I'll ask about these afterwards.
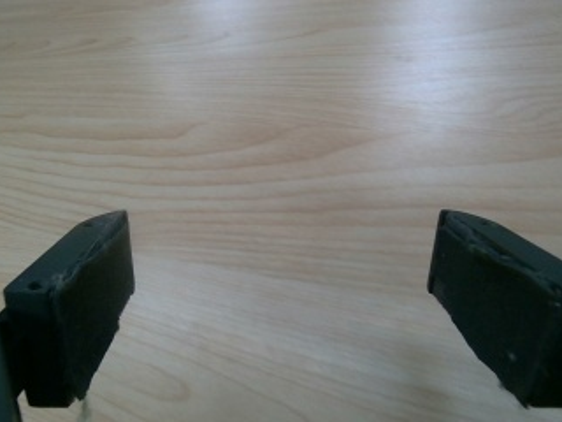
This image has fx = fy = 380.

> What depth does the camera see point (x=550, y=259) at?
about 7.2 cm
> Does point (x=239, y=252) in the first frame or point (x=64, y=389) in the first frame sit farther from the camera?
point (x=239, y=252) in the first frame
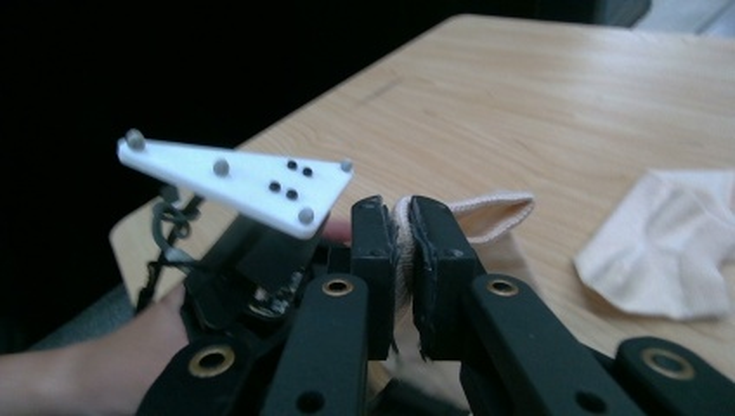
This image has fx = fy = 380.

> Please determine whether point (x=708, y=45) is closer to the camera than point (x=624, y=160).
no
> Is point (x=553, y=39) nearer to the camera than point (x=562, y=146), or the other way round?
point (x=562, y=146)
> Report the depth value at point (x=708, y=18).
about 150.5 cm
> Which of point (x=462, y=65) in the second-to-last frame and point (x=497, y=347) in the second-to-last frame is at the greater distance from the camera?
point (x=462, y=65) in the second-to-last frame
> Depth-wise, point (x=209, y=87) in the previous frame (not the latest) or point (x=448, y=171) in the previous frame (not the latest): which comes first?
point (x=448, y=171) in the previous frame (not the latest)
